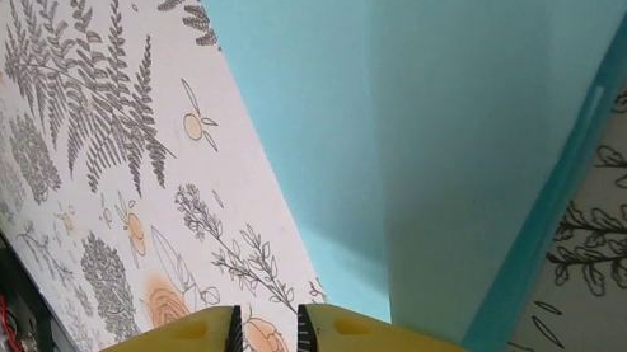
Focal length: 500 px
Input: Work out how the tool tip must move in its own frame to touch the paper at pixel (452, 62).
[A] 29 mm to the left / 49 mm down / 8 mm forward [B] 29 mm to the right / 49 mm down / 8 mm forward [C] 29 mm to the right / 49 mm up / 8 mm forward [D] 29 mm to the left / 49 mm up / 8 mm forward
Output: C
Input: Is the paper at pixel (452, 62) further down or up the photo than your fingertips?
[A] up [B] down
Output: A
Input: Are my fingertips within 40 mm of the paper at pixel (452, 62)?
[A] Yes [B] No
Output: B
